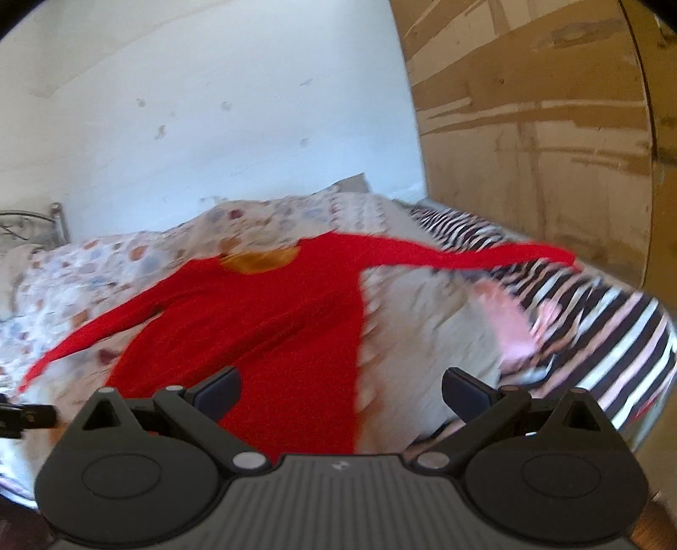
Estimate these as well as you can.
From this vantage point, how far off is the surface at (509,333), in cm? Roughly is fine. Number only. 32
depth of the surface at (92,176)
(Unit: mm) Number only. 1373
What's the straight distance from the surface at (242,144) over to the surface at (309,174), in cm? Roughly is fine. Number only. 40
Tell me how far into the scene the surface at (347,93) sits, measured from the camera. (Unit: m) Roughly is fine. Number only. 1.39
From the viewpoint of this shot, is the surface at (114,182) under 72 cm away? no
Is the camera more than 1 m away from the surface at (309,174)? yes
